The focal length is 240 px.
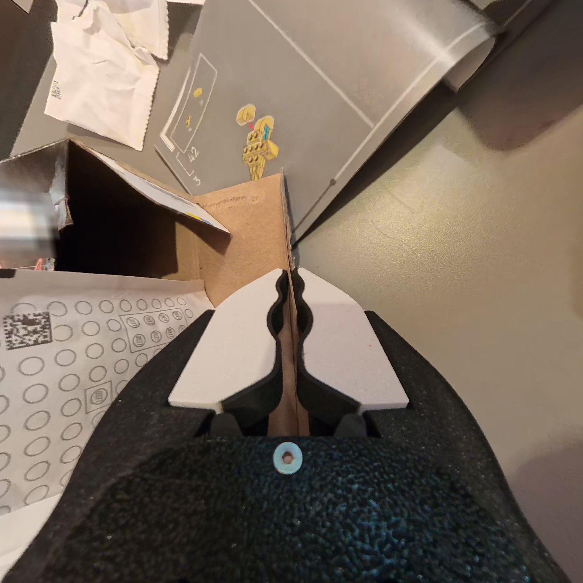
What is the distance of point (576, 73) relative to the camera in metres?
0.112

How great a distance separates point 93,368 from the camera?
95 millimetres

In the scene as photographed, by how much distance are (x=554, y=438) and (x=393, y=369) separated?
0.398 ft

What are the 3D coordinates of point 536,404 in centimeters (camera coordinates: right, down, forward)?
(12.2, 5.6, 12.2)

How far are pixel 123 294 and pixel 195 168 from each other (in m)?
0.108

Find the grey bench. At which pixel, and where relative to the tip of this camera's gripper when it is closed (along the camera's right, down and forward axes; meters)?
(457, 284), offset (0.089, 0.007, -0.013)

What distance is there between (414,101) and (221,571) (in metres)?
0.154

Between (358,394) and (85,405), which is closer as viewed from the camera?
(358,394)

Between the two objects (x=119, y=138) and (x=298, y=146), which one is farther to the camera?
(x=119, y=138)

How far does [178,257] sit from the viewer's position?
0.176 m

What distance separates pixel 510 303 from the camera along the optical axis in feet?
0.405

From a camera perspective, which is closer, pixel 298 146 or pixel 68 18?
pixel 298 146

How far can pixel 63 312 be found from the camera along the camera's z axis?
3.50 inches

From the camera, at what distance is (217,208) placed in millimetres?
162

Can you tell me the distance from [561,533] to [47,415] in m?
0.233

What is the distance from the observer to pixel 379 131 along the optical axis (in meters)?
0.114

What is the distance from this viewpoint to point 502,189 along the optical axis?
12.2cm

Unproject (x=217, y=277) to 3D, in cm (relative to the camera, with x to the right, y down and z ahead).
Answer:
(-5.0, -0.9, 16.7)
